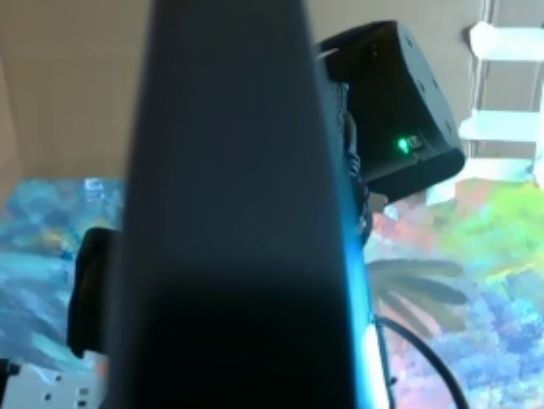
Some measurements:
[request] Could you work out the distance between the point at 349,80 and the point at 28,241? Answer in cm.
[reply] 99.1 cm
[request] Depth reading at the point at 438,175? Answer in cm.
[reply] 28.0 cm
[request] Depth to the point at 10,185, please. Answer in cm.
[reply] 97.1 cm
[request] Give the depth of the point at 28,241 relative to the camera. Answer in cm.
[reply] 111.0 cm
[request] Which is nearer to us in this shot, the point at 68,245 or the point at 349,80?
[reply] The point at 349,80
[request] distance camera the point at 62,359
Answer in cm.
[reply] 123.8 cm
